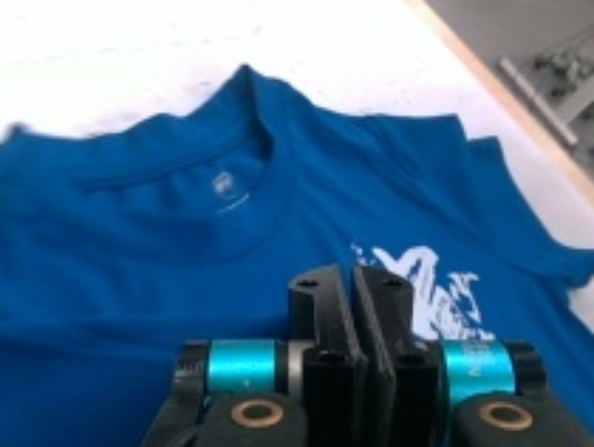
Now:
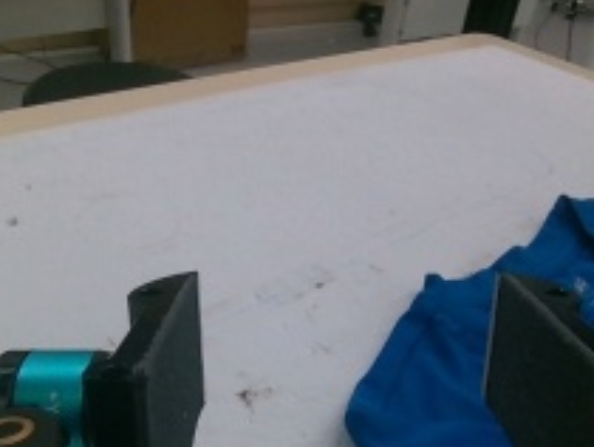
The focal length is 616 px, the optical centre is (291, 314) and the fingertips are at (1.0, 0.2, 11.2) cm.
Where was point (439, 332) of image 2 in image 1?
out of view
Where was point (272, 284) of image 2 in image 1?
out of view
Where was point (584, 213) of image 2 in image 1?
[262, 94]
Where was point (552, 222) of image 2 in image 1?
[225, 94]
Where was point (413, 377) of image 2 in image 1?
out of view
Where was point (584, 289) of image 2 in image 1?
[224, 189]
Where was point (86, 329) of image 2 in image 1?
out of view
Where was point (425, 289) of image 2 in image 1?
[4, 143]
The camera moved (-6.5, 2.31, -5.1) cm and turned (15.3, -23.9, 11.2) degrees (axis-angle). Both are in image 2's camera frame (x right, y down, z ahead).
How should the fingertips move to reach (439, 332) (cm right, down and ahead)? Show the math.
Same point in image 1: out of view, so can't triangulate
Depth by eye ≈ 25.3 cm
Right of the camera = (x - centre x) * depth / focal length = (439 - 291) * 25.3 / 616 = 6.1 cm
Down from the camera = (y - centre y) * depth / focal length = (332 - 314) * 25.3 / 616 = 0.7 cm
From the fingertips = (right, down, depth) - fingertips = (6.1, 0.7, 25.3) - (1.0, 0.2, 11.2) = (5.1, 0.5, 14.1) cm
Would closing now pinch that exact spot? no
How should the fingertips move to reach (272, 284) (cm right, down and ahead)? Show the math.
Same point in image 1: out of view, so can't triangulate
Depth by eye ≈ 27.8 cm
Right of the camera = (x - centre x) * depth / focal length = (272 - 291) * 27.8 / 616 = -0.9 cm
Down from the camera = (y - centre y) * depth / focal length = (284 - 314) * 27.8 / 616 = -1.4 cm
From the fingertips = (right, down, depth) - fingertips = (-0.9, -1.4, 27.8) - (1.0, 0.2, 11.2) = (-1.9, -1.6, 16.6) cm
Would closing now pinch that exact spot? no
